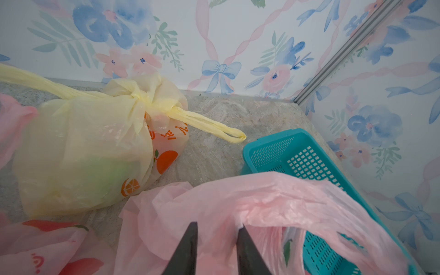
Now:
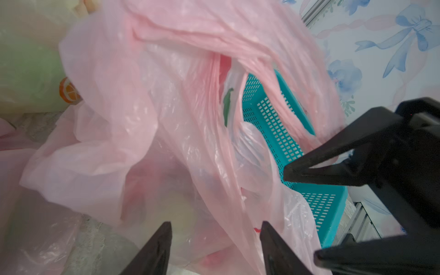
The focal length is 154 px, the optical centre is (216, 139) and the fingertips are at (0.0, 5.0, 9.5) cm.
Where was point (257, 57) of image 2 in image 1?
[323, 229]
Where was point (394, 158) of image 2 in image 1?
out of view
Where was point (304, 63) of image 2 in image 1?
[358, 229]
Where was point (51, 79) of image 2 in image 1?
[117, 182]
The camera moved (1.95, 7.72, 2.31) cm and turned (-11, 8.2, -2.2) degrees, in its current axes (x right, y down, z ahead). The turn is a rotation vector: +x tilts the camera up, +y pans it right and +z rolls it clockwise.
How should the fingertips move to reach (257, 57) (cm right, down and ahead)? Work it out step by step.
Same point in image 1: (323, 229)
Lens distortion: small
Without the rotation = (323, 229) rotated by (11, -8.2, 2.2) degrees = (284, 191)
Disparity in y = 191 − 57 = 134 px
Pixels from centre = 191 − 139 = 52 px
Depth = (focal length × move down − pixels from centre × move ahead) / disparity = (154 × 7.72 − 52 × 2.31) / 134 = (1188.88 − 120.12) / 134 = 1068.76 / 134 = 8.0 cm
Right of the camera ≈ 2.1 cm
Down from the camera ≈ -4.0 cm
From the fingertips = (right, down, depth) − fingertips = (2.1, -4.0, 8.0) − (0.0, 5.0, 9.5) = (2.1, -9.0, -1.5) cm
Between the fingers? no
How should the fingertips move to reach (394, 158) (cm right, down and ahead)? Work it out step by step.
Same point in image 1: out of view, so can't triangulate
Depth by eye ≈ 11.5 cm
Right of the camera = (x − centre x) × depth / focal length = (394 − 216) × 11.5 / 154 = 13.3 cm
Down from the camera = (y − centre y) × depth / focal length = (158 − 139) × 11.5 / 154 = 1.4 cm
From the fingertips = (right, down, depth) − fingertips = (13.3, 1.4, 11.5) − (0.0, 5.0, 9.5) = (13.3, -3.6, 2.0) cm
Between the fingers? no
